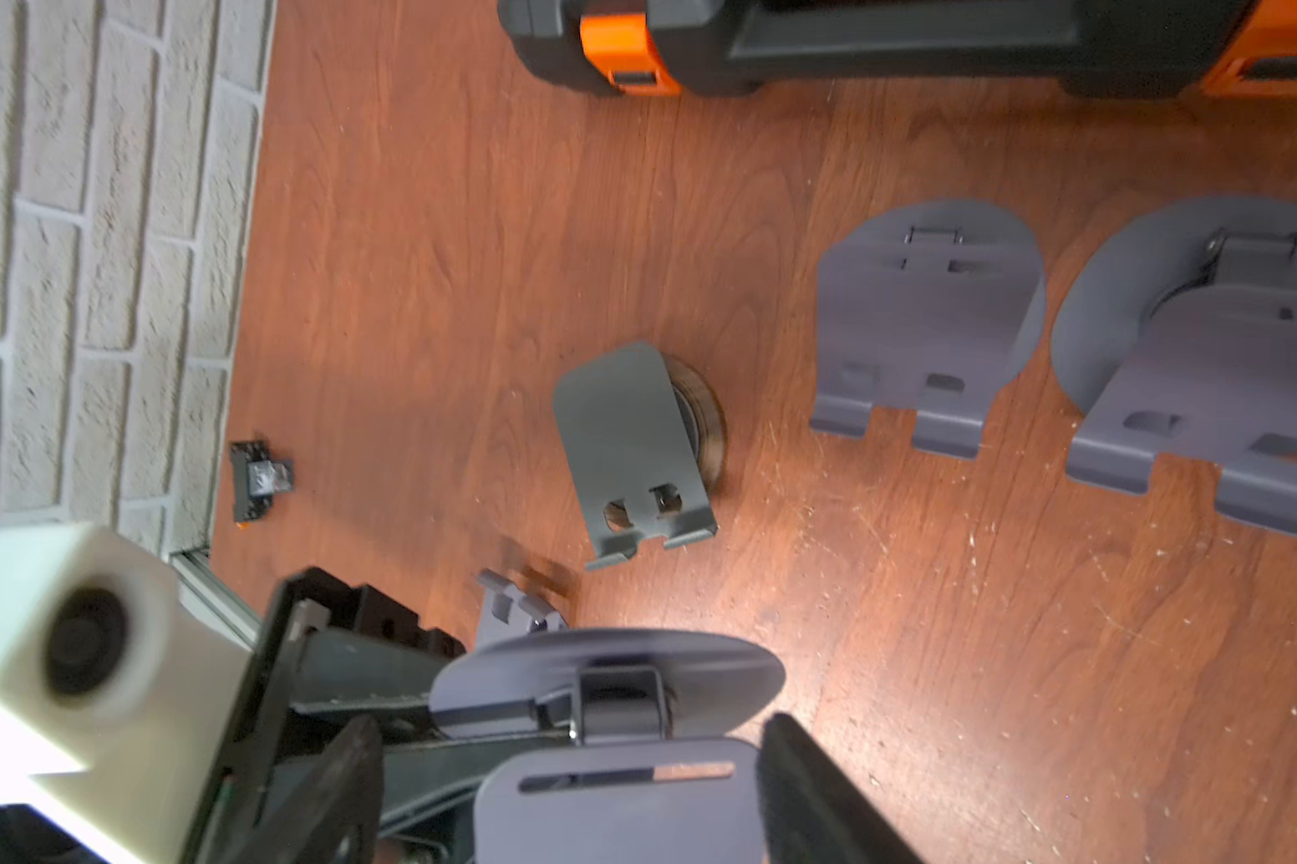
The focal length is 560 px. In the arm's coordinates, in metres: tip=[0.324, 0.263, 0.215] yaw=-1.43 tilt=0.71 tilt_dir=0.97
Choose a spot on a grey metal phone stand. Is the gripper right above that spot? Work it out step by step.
Grey metal phone stand: pixel (1228, 332)
Going straight down, the gripper lands at: (622, 710)
Gap right in the picture: about 0.113 m
Gap up in the picture: about 0.075 m
Picture right, in the arm's axes = (cos(yaw), sin(yaw)) = (cos(-1.43), sin(-1.43)) = (0.140, -0.990)
Picture up, in the arm's axes = (-sin(yaw), cos(yaw)) = (0.990, 0.140)
Move = gap right * picture right + gap up * picture up = 0.113 * (0.140, -0.990) + 0.075 * (0.990, 0.140) = (0.090, -0.101) m
Target = tip + move = (0.324, 0.263) + (0.090, -0.101) = (0.414, 0.162) m
Distance to move = sqrt(0.090^2 + (-0.101)^2) = 0.135 m
Lined up (within 0.02 m)? 0.135 >= 0.02, so no
